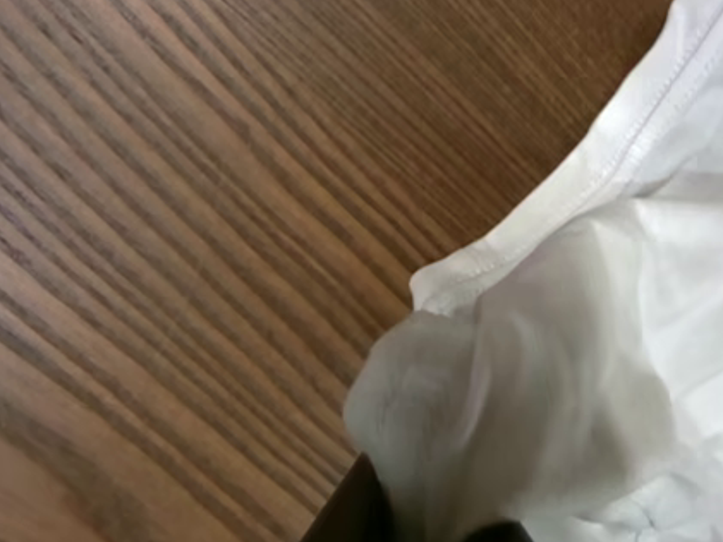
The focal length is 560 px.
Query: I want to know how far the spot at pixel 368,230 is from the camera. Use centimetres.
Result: 16.2 cm
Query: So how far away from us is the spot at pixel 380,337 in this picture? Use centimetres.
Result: 16.9 cm
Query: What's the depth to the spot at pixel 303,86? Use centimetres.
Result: 15.2 cm
